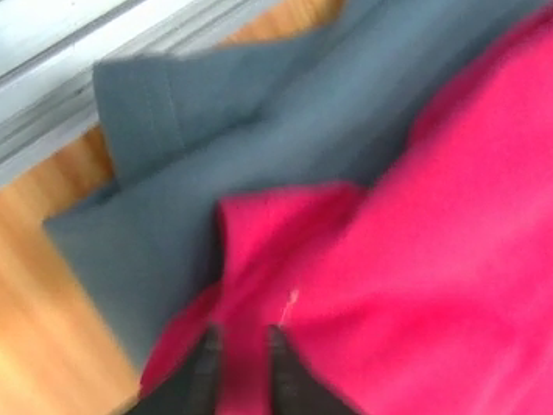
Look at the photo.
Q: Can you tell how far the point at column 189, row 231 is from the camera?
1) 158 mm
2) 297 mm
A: 1
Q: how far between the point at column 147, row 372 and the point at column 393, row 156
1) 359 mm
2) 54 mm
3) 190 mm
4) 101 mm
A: 4
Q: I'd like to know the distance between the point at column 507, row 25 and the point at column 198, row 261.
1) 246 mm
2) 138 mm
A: 2
